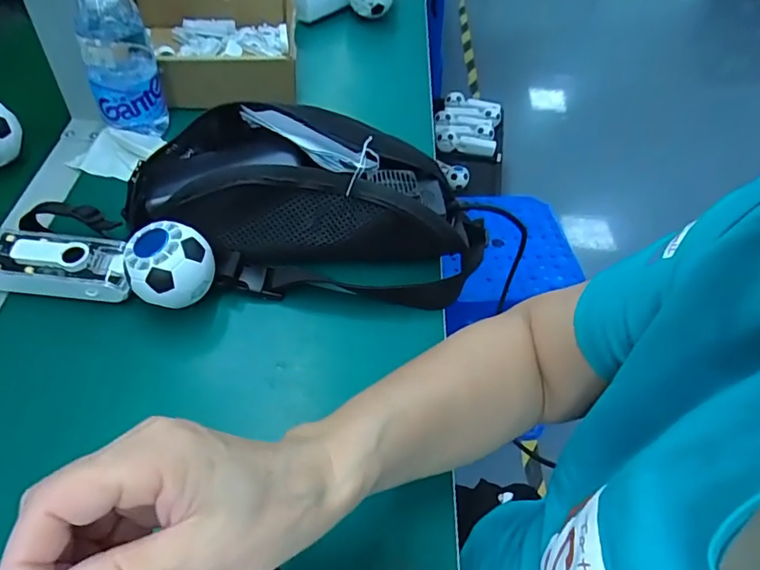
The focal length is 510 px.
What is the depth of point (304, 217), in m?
0.39
